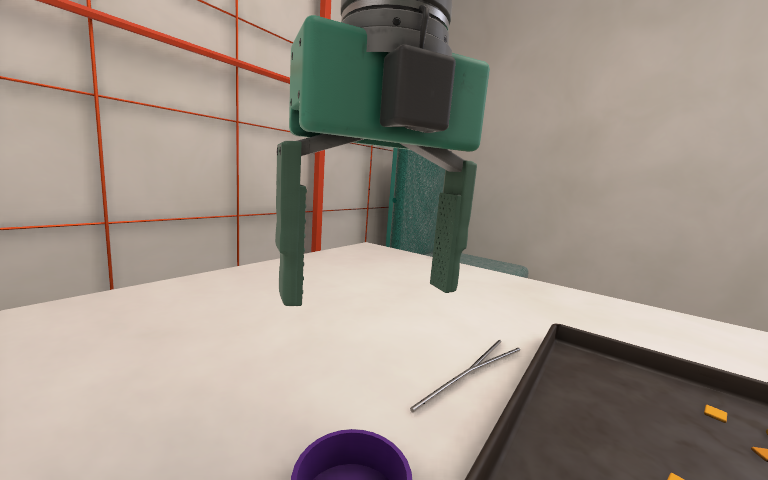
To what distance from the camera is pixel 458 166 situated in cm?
22.4

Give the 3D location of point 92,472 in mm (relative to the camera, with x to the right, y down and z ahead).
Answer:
(-238, 190, 273)

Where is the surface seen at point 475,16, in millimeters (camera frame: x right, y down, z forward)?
(546, -1333, 1994)

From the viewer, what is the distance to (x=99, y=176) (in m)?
0.850

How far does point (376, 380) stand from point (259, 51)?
1.163 meters

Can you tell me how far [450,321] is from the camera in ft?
2.033

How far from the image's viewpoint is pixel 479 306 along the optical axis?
0.706 metres

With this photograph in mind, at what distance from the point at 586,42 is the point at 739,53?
1.937 feet

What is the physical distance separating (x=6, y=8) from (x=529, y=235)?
2.109 meters

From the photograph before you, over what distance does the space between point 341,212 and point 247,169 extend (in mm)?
529

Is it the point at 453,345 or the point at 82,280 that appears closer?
the point at 453,345

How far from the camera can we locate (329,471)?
28.7 centimetres

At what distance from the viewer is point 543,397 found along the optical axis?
409 mm

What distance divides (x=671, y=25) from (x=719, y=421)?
1.859 metres

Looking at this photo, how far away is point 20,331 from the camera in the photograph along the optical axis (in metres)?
0.473

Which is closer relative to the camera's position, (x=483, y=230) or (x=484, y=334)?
(x=484, y=334)

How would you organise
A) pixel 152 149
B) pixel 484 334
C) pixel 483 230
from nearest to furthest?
pixel 484 334, pixel 152 149, pixel 483 230

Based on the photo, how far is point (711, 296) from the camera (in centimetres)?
153.1

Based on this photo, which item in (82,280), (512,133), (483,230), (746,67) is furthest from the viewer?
(483,230)

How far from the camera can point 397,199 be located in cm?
161.8

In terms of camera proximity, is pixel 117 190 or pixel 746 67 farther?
pixel 746 67

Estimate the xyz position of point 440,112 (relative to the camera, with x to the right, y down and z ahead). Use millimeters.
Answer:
(29, -64, 169)

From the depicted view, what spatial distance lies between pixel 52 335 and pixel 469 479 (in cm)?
57.4
